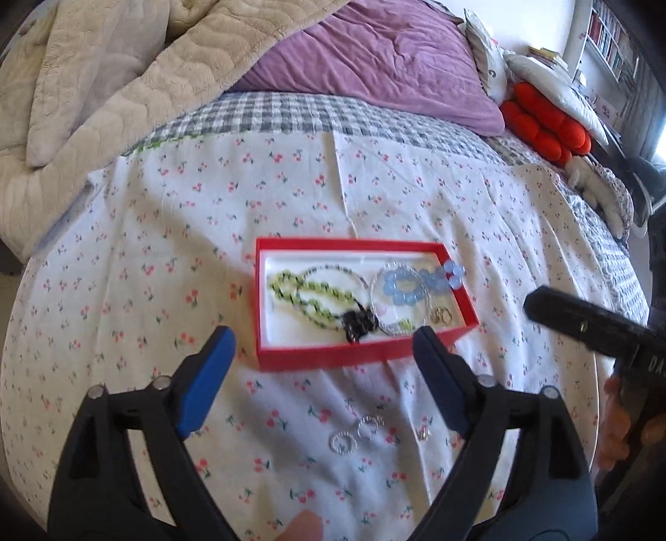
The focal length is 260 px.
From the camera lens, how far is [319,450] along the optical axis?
15.7 cm

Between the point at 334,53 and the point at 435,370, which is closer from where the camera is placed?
the point at 435,370

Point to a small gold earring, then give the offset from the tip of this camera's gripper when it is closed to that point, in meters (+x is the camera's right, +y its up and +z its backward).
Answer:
(424, 433), offset (0.089, -0.114, -0.043)

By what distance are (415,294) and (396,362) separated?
63mm

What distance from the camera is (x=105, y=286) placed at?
0.693 feet

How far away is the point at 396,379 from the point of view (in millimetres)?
199

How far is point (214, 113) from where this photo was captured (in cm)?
34.9

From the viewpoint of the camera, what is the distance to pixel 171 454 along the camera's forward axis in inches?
1.59

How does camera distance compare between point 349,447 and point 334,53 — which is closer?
point 349,447

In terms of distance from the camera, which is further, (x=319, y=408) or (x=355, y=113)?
(x=355, y=113)

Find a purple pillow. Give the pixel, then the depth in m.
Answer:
(374, 62), 0.460 m

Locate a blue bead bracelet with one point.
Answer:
[401,286]

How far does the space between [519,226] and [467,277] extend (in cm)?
19.3

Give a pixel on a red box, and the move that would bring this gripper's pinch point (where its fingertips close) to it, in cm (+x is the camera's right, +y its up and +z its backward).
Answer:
(362, 354), offset (2.9, -3.2, -4.5)

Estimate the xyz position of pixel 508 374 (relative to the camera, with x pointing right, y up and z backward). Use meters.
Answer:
(0.200, -0.120, -0.201)

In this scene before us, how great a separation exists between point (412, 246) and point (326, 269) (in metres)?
0.086

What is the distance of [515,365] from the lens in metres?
0.208

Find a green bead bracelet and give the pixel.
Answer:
[308, 291]

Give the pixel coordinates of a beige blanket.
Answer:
(104, 83)

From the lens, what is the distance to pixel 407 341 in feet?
0.564

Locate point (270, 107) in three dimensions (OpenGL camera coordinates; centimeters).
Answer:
(-8.8, 26.3, -37.1)

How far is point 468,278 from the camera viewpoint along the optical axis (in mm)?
281

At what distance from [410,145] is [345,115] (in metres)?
0.121
